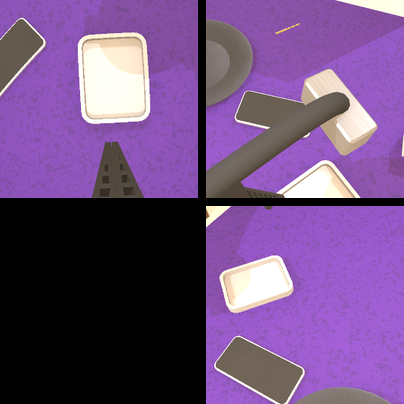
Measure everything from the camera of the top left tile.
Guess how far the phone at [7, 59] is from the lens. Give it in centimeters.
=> 32.1 cm.
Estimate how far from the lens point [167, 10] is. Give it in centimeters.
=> 30.9 cm.
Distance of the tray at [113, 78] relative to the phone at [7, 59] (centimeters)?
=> 18.1 cm.
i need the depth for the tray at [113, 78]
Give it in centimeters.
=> 31.9 cm.
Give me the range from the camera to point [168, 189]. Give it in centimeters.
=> 33.0 cm.
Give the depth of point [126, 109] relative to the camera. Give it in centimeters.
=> 32.1 cm.
